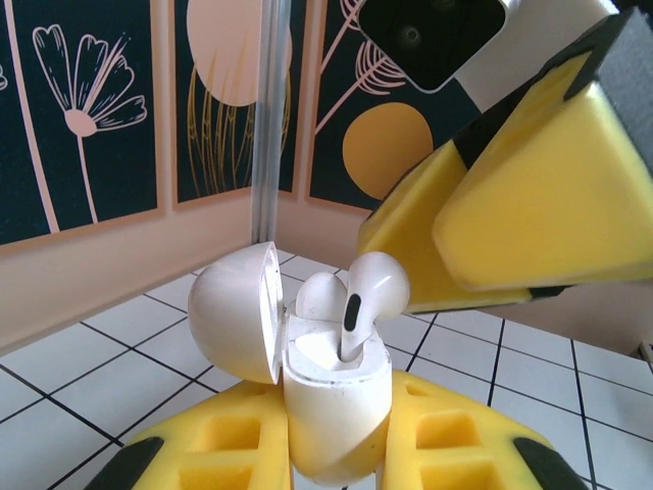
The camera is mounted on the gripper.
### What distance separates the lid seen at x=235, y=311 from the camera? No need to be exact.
8 centimeters

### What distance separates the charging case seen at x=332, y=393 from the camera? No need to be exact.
7 centimeters

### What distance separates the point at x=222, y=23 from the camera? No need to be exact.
68 centimeters

